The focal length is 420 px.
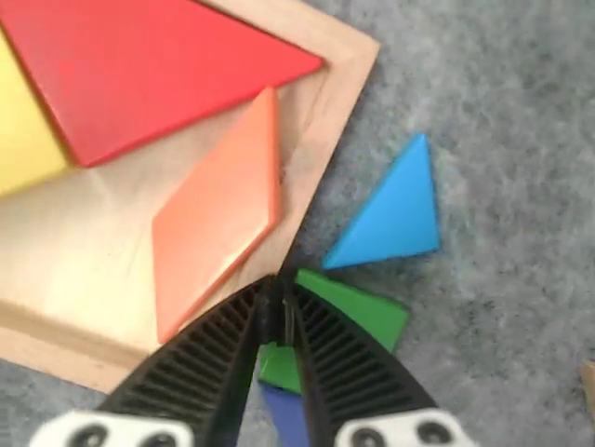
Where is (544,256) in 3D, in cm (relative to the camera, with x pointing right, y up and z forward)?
(8.1, -1.2, 13.7)

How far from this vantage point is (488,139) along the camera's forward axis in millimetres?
129

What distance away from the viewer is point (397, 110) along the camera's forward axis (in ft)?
0.416

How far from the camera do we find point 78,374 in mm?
128

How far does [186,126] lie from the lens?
0.117 meters

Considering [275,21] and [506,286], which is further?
[506,286]

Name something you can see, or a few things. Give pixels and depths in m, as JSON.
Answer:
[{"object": "blue triangle", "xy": [396, 213], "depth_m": 0.124}, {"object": "orange parallelogram", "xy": [218, 213], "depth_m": 0.121}]

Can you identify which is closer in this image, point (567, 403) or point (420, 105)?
point (420, 105)

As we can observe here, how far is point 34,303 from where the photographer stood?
13.1 cm

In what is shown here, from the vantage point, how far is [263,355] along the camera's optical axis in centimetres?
13.3

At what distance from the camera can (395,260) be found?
135 millimetres

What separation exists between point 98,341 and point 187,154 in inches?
2.58

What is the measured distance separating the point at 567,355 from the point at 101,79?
170mm

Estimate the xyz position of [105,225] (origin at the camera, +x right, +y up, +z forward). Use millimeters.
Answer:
(-56, -2, 128)

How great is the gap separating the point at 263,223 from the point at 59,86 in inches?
2.53

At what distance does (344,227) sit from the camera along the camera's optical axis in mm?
132

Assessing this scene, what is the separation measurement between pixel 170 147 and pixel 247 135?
1.00 inches
